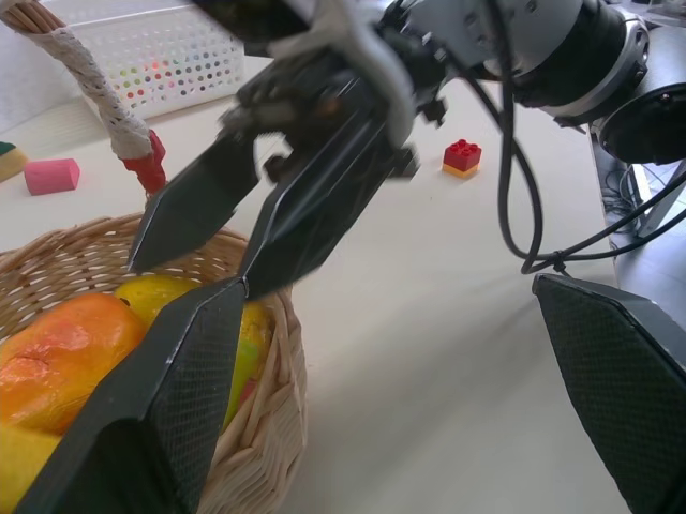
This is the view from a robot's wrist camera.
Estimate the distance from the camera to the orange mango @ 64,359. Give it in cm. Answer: 19.4
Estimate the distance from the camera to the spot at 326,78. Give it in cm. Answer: 13.6
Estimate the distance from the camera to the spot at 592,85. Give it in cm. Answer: 22.9
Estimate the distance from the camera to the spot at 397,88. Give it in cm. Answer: 13.6
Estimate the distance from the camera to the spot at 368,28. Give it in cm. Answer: 13.4
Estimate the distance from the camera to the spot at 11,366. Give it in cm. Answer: 18.6
